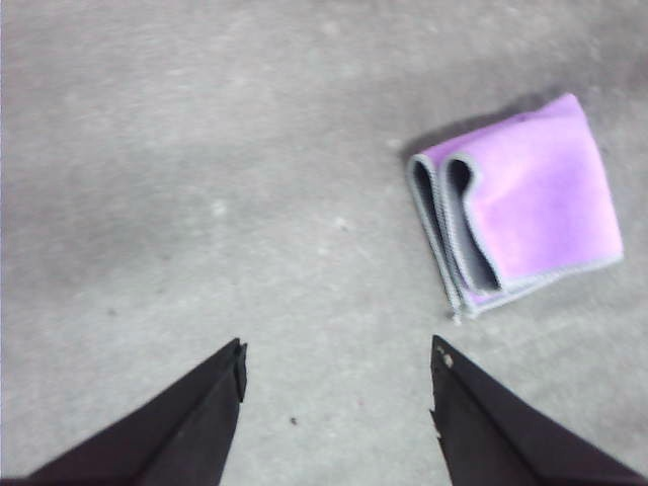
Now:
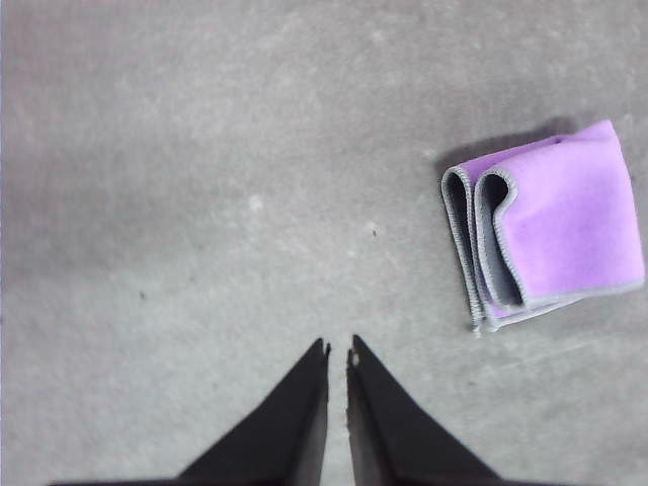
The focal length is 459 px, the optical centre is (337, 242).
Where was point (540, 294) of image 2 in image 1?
[517, 276]
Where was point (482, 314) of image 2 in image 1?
[460, 301]
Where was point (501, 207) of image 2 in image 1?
[467, 191]
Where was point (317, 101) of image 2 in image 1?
[274, 99]
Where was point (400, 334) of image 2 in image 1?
[378, 328]
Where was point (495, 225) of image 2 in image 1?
[464, 210]
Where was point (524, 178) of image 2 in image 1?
[488, 161]
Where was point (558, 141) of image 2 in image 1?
[521, 119]
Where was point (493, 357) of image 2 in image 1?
[476, 344]
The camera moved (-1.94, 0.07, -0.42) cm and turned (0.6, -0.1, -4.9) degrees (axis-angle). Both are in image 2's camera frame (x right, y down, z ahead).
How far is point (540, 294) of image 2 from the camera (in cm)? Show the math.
Match in image 1: (517, 276)
Lens distortion: small
Corrected for the turn = (517, 276) rotated by (-0.6, 0.1, 4.9) degrees = (514, 296)
Disparity in x = 514 - 540 = -26 px
Pixels from centre = 514 - 337 = 177 px
Depth = (focal length × move right - pixels from centre × move ahead) / disparity = (459 × (-1.94) - 177 × (-0.42)) / (-26) = (-890.46 - (-74.34)) / (-26) = -816.12 / (-26) = 31.4 cm
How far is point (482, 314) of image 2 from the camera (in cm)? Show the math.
Match in image 1: (460, 301)
Lens distortion: small
Corrected for the turn = (460, 301) rotated by (-0.6, 0.1, 4.9) degrees = (455, 316)
Disparity in x = 455 - 482 = -27 px
Pixels from centre = 455 - 337 = 118 px
Depth = (focal length × move right - pixels from centre × move ahead) / disparity = (459 × (-1.94) - 118 × (-0.42)) / (-27) = (-890.46 - (-49.56)) / (-27) = -840.9 / (-27) = 31.1 cm
